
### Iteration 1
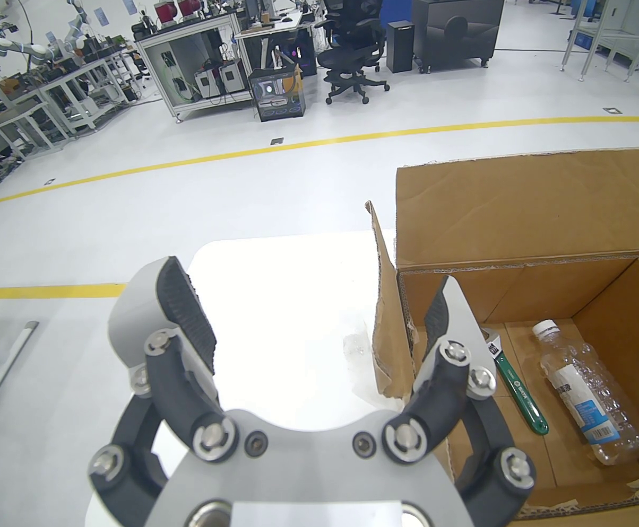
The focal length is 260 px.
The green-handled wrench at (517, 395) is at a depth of 0.34 m.
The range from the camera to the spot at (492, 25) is 2.48 m.
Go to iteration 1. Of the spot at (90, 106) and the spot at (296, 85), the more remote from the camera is the spot at (90, 106).

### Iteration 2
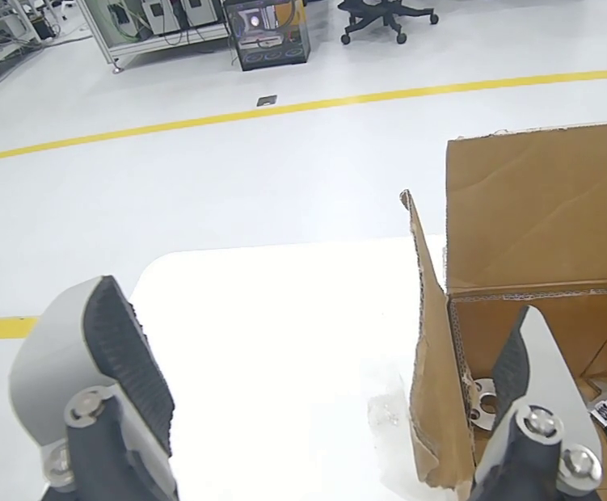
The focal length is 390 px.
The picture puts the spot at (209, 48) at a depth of 3.17 m.
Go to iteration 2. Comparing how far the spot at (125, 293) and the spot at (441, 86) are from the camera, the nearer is the spot at (125, 293).
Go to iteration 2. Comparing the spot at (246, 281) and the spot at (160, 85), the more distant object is the spot at (160, 85).
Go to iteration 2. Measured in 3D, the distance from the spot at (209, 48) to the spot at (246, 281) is 3.12 m.
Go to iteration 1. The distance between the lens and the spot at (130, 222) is 1.80 m.
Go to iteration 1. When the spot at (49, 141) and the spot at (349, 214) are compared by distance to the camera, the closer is the spot at (349, 214).
